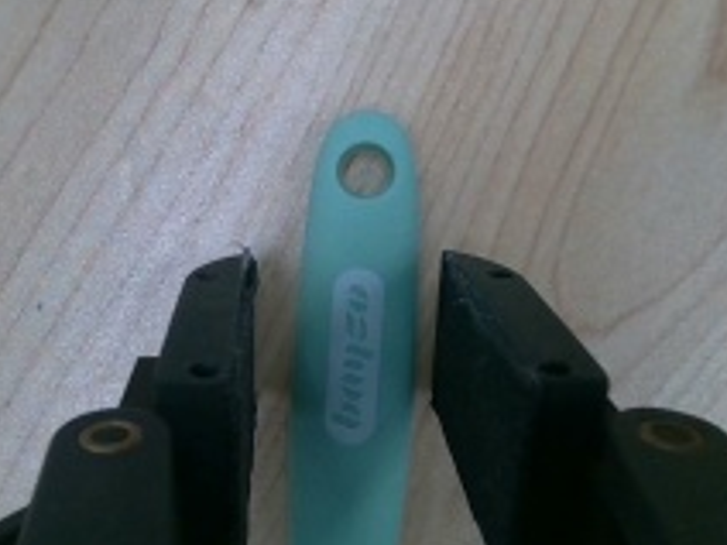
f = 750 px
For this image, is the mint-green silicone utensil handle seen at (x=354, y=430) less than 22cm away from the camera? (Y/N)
Y
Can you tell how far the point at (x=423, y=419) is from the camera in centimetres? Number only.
11.8
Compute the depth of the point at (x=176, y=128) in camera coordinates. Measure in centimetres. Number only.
11.2
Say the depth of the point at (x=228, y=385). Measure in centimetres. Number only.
7.1
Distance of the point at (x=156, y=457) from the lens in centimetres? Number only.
6.5
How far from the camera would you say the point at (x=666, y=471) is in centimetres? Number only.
6.8
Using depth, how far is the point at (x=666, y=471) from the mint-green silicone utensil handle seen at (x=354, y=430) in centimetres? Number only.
4.8
